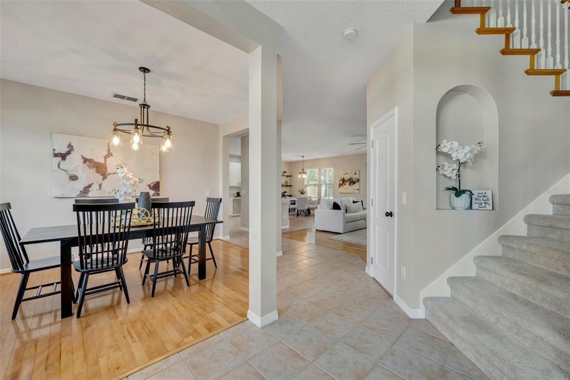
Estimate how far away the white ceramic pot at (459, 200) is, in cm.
221.3
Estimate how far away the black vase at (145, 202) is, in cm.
312.5
